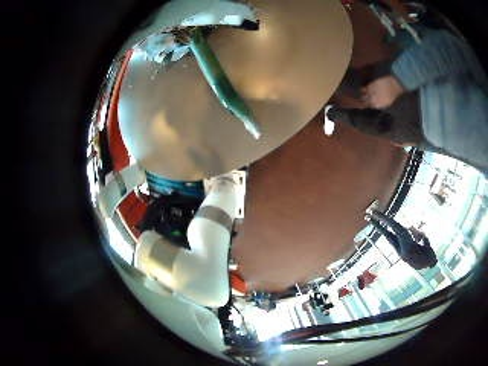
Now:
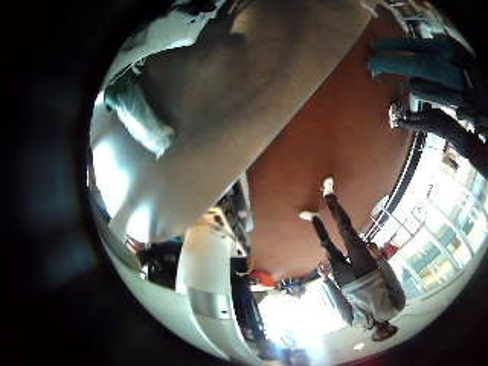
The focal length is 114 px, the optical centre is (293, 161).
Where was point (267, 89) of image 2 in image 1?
[285, 130]
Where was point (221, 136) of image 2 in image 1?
[272, 138]
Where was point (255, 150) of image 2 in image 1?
[279, 144]
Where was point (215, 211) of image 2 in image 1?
[242, 174]
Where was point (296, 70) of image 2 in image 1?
[293, 127]
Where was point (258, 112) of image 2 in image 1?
[282, 135]
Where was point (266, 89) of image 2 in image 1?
[285, 130]
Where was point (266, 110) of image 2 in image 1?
[284, 135]
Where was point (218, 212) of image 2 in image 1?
[243, 175]
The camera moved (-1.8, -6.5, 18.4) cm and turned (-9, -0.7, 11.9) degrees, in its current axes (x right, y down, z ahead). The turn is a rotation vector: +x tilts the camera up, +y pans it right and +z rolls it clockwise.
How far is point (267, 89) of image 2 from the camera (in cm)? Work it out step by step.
Same point in image 1: (285, 130)
Lens distortion: too large to triangulate
Estimated depth ~ 5.1 cm
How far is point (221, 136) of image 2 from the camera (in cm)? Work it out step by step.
Same point in image 1: (272, 138)
Lens distortion: too large to triangulate
Estimated depth ~ 5.3 cm
